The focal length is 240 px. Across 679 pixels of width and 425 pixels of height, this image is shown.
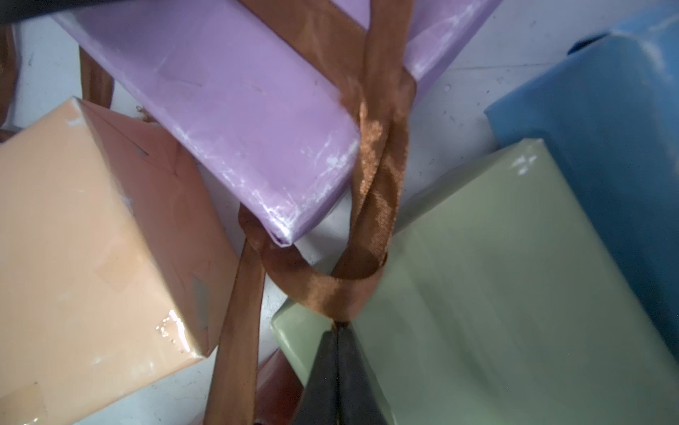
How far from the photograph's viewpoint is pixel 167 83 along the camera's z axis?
8.7cm

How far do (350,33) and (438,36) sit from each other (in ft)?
0.10

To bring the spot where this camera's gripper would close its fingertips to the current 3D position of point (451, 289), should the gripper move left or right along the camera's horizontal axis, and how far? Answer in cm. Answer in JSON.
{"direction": "right", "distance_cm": 4.6}

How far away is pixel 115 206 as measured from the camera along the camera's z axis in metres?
0.10

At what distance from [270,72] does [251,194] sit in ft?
0.13

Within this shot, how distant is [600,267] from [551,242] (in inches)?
0.78

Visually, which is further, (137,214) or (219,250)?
(219,250)

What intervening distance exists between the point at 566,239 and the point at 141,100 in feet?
0.56

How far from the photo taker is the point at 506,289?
0.308 ft

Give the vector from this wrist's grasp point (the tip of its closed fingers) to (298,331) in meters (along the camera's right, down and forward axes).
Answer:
(-0.016, -0.002, 0.005)

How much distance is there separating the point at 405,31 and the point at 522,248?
8.6 cm

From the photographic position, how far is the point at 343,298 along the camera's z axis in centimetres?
8.4

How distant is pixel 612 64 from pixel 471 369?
0.372ft

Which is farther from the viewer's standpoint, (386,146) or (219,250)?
(219,250)

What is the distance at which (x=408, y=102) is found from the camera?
8.1cm

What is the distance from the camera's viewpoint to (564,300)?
0.303 feet

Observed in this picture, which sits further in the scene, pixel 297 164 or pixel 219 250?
pixel 219 250

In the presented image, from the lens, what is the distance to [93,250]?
10.5 cm

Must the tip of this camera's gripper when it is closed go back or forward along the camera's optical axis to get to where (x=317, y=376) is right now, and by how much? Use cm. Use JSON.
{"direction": "back", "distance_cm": 2.6}

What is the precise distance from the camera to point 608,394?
0.09 metres

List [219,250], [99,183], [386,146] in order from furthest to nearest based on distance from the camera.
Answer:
[219,250], [99,183], [386,146]

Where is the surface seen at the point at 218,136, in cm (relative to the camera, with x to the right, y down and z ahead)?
(-4.2, -2.4, 8.6)

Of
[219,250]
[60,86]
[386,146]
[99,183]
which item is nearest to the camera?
[386,146]

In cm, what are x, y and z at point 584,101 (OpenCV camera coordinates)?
(9.6, -3.8, 9.1)

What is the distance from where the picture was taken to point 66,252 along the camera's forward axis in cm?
10.7

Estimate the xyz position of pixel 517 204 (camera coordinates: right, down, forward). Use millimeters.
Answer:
(72, -1, 94)

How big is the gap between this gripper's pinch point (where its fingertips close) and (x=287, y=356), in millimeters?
23
